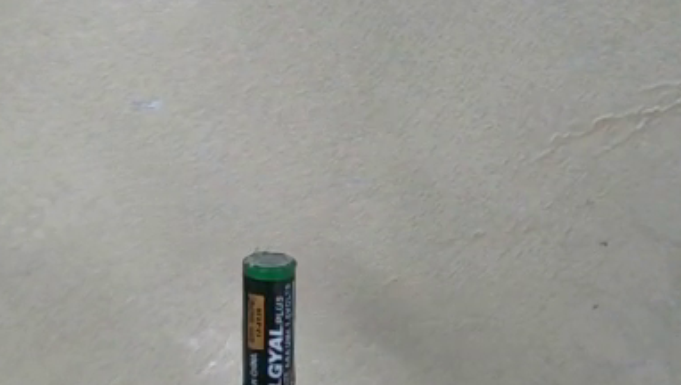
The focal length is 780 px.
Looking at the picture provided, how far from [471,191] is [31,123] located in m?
0.112

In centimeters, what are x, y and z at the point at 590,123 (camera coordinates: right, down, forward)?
(6.0, -1.6, 19.3)

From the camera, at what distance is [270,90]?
0.628 ft

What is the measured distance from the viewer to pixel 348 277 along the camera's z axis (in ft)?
0.649

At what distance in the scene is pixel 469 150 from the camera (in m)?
0.193

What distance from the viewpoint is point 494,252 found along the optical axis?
197 mm

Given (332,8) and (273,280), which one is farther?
(332,8)

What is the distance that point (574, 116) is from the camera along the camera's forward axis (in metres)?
0.192

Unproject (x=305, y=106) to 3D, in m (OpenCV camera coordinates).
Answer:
(-0.009, -0.021, 0.192)

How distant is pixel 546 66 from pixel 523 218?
1.45 inches

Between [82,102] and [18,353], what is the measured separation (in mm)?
70

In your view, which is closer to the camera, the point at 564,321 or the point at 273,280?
the point at 273,280

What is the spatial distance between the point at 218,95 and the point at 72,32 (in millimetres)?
39

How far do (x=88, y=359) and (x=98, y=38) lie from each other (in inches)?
3.29

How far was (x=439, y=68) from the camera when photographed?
0.626ft

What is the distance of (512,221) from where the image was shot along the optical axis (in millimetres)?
196

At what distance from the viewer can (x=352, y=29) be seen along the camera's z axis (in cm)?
18.9

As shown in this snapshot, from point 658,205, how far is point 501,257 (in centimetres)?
4.0

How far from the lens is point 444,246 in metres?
0.197

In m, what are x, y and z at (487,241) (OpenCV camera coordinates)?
(0.036, 0.013, 0.197)
